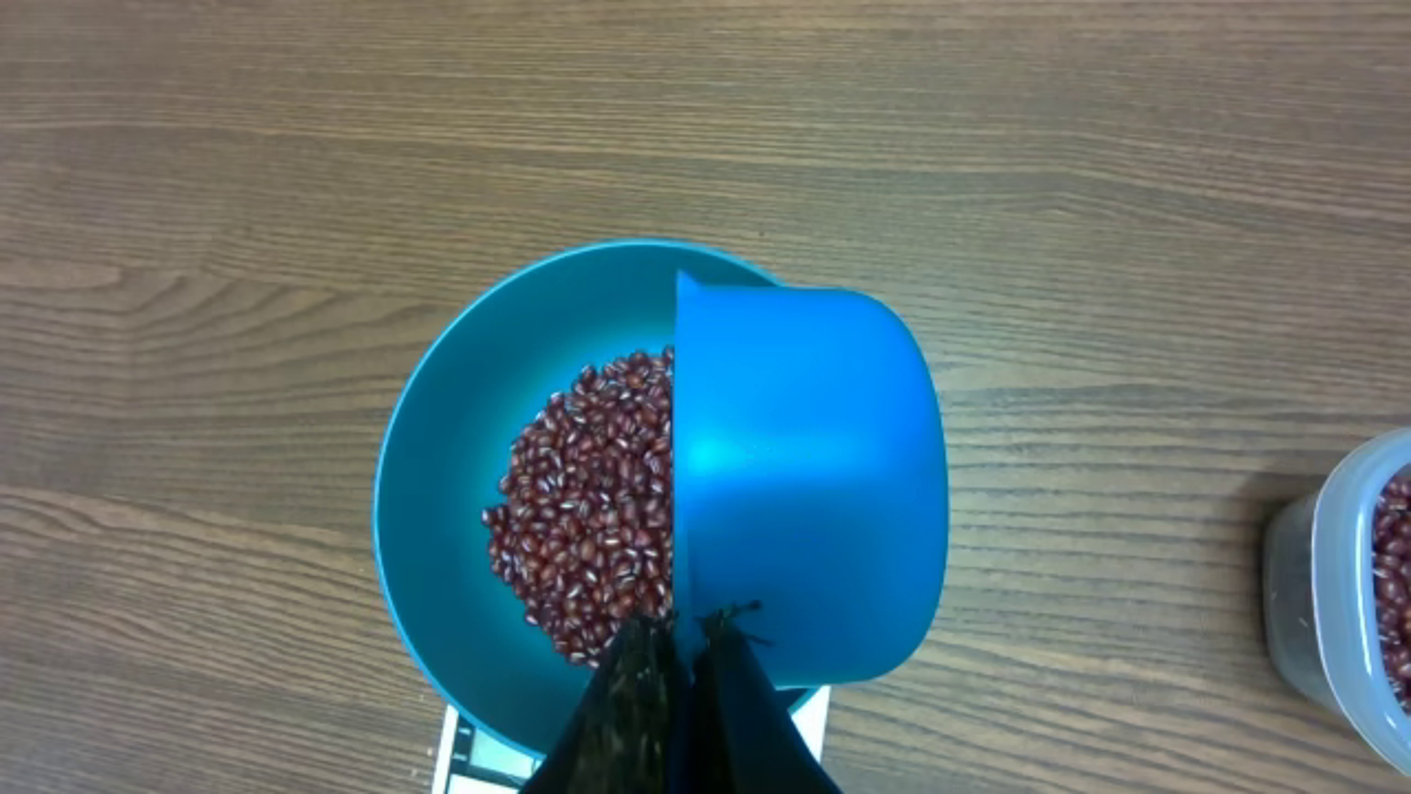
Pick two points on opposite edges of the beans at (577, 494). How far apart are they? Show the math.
Real size ≈ 11.1 cm
Edge pixels: (577, 376), (577, 664)
Apparent size = 664 − 376 = 288 px
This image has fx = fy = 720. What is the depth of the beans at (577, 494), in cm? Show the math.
Depth = focal length × real size ÷ apparent size = 720 × 11.1 ÷ 288 = 27.8 cm
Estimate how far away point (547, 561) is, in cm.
26.9
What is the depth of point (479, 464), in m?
0.279
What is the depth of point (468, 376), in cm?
25.9
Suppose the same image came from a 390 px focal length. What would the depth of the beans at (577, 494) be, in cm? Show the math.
Depth = focal length × real size ÷ apparent size = 390 × 11.1 ÷ 288 = 15.0 cm
